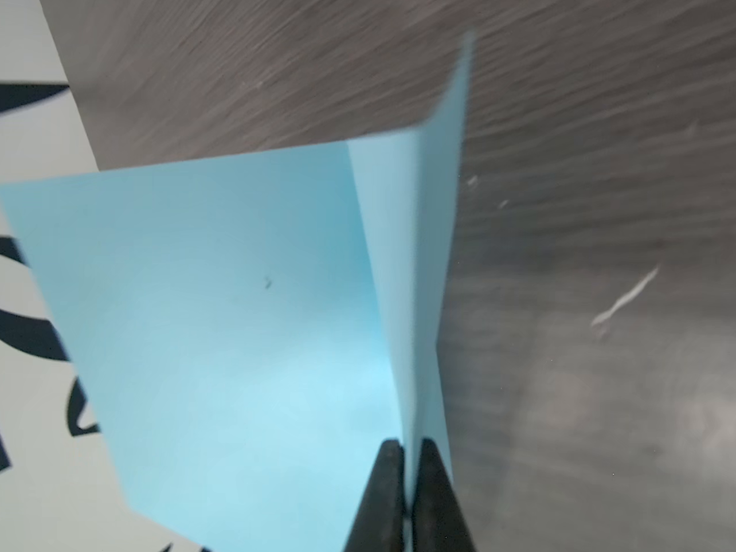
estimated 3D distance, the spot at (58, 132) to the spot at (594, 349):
0.528 m.
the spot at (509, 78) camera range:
0.106 m.
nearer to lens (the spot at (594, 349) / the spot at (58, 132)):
The spot at (594, 349).
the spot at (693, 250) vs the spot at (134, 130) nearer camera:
The spot at (693, 250).
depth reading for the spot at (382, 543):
0.067 m.
